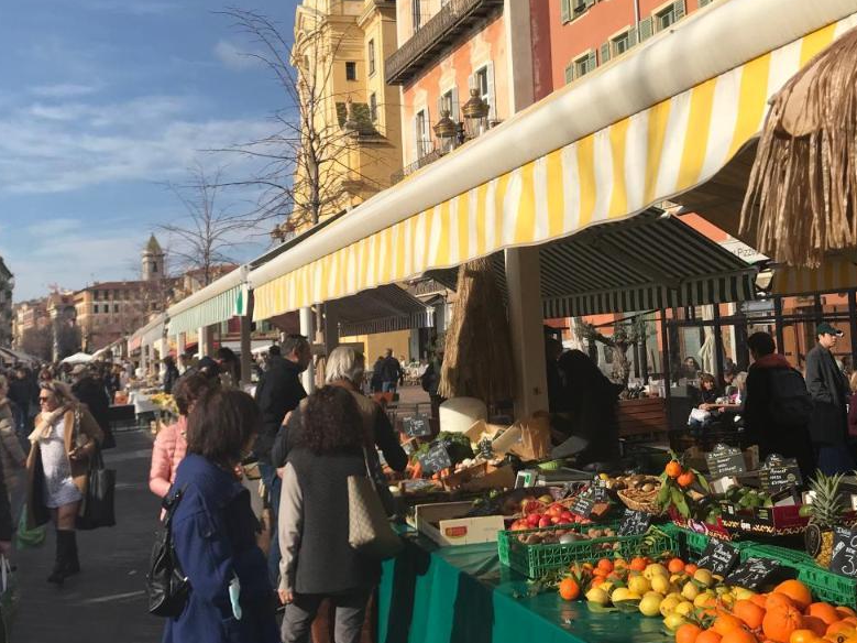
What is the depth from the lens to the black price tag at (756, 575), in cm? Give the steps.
Opposite edges: (725, 582), (795, 570)
Actual span parallel to the image plane ≈ 24.1 cm
Span in the image = sqrt((795 - 725)^2 + (582 - 570)^2) = 71 px
Focal length ≈ 1000 px
Depth = focal length * actual span / span in the image = 1000 * 24.1 / 71 = 339.4 cm
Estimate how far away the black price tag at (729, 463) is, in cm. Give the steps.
Opposite edges: (706, 463), (746, 463)
Actual span parallel to the image plane ≈ 20.0 cm
Span in the image = 746 - 706 = 40 px
Depth = focal length * actual span / span in the image = 1000 * 20.0 / 40 = 500.0 cm
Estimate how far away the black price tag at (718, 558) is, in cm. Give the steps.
Opposite edges: (729, 542), (711, 573)
Actual span parallel to the image plane ≈ 12.9 cm
Span in the image = sqrt((729 - 711)^2 + (573 - 542)^2) = 36 px
Depth = focal length * actual span / span in the image = 1000 * 12.9 / 36 = 358.3 cm
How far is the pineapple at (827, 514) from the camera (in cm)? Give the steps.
Opposite edges: (827, 474), (826, 566)
Actual span parallel to the image plane ≈ 33.5 cm
Span in the image = sqrt((827 - 826)^2 + (566 - 474)^2) = 92 px
Depth = focal length * actual span / span in the image = 1000 * 33.5 / 92 = 364.1 cm
